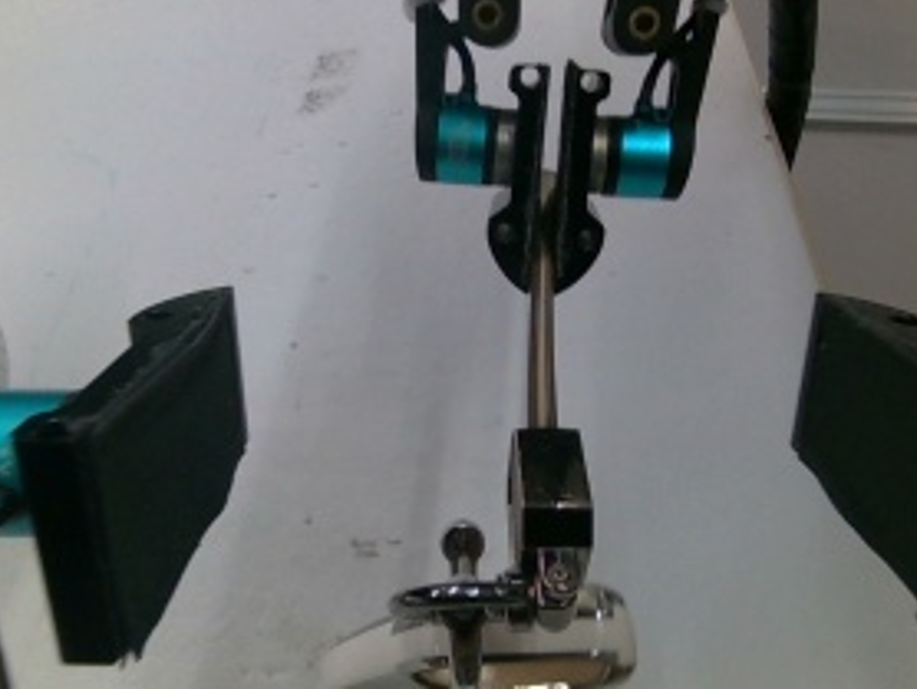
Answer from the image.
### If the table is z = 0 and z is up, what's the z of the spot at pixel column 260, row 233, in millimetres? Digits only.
0

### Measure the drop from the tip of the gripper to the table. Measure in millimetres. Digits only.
131

